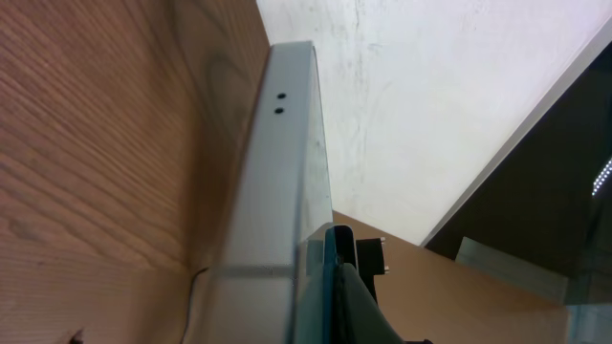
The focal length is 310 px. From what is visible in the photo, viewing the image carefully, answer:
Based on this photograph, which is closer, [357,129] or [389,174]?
[357,129]

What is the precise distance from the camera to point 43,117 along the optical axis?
23.2 cm

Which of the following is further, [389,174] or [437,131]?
[389,174]

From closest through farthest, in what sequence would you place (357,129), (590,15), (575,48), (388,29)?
(590,15) < (575,48) < (388,29) < (357,129)

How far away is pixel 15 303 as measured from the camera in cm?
26.8

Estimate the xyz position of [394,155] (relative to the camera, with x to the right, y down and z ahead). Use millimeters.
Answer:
(163, -33, 587)

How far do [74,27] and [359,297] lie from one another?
0.278 metres

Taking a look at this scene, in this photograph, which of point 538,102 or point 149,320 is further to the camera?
point 149,320

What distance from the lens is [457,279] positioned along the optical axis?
947mm

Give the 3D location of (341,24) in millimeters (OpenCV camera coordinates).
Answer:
(40, -178, 371)

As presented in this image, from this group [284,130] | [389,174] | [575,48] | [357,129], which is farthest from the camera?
[389,174]

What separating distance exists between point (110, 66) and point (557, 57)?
41.0 centimetres

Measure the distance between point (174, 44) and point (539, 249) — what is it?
1.067m

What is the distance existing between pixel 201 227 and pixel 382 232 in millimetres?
714

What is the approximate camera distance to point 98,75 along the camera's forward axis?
0.256 meters

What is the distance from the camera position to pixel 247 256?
7.2cm

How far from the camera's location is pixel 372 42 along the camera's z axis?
373 mm

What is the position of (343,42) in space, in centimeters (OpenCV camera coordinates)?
(4.5, -16.6, 39.5)

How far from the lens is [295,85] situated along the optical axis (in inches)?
4.64

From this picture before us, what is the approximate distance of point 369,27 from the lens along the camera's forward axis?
35.7cm

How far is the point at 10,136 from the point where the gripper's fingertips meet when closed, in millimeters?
251

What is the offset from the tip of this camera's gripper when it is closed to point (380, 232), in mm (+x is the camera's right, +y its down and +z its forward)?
(245, 170, 960)

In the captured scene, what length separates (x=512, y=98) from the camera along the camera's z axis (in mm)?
358

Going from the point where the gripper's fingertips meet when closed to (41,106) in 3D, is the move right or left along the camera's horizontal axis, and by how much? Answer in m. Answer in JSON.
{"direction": "left", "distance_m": 0.197}

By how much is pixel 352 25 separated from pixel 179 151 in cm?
25.6

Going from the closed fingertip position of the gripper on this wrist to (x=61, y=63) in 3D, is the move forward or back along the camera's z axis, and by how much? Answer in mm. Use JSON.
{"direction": "forward", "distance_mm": 134}

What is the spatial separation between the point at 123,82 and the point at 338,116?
0.350m
